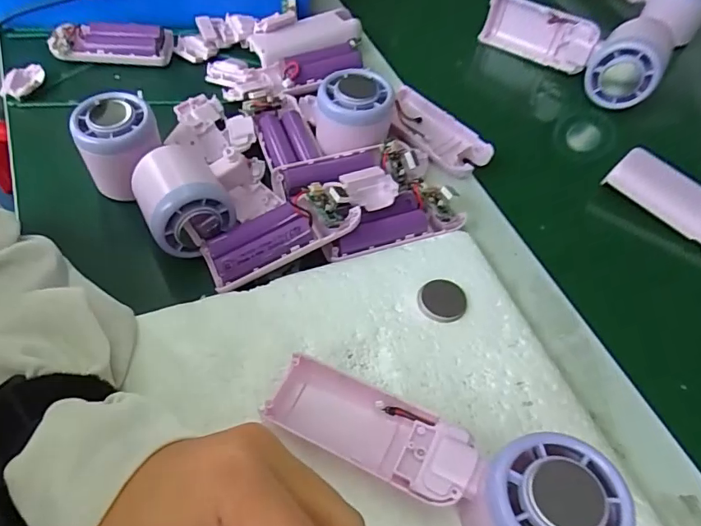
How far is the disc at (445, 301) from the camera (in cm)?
30.6
